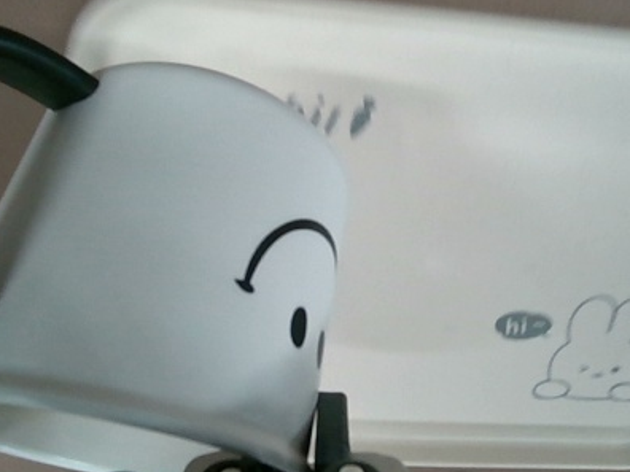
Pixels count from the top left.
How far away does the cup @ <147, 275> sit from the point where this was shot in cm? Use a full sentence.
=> From the viewpoint of this photo, the cup @ <147, 275> is 11.6 cm away.
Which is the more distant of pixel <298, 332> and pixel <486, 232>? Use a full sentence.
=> Ranking pixel <298, 332> and pixel <486, 232> by depth, the farther comes out as pixel <486, 232>.
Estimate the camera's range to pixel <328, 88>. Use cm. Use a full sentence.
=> Looking through the camera, pixel <328, 88> is about 24.3 cm away.
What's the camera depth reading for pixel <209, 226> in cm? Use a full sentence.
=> Seen from the camera, pixel <209, 226> lies at a depth of 12.4 cm.
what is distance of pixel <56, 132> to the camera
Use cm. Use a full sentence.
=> Relative to the camera, pixel <56, 132> sits at a depth of 12.8 cm.
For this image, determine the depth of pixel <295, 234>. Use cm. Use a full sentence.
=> Pixel <295, 234> is at a depth of 13.6 cm.
